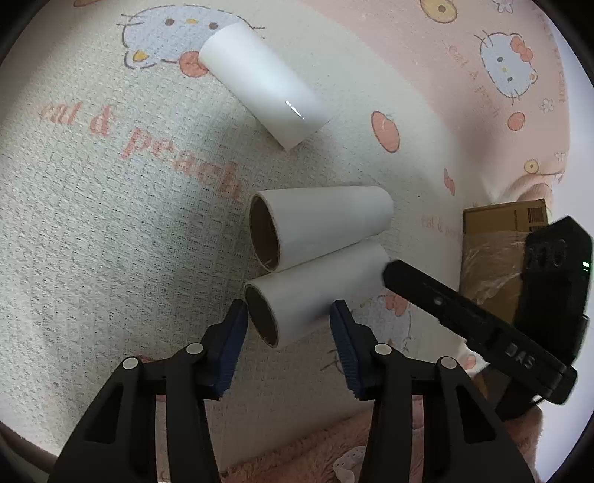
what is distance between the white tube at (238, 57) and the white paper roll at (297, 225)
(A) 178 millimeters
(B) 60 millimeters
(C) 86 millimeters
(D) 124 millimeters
D
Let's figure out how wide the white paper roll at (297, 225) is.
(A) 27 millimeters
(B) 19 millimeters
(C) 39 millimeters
C
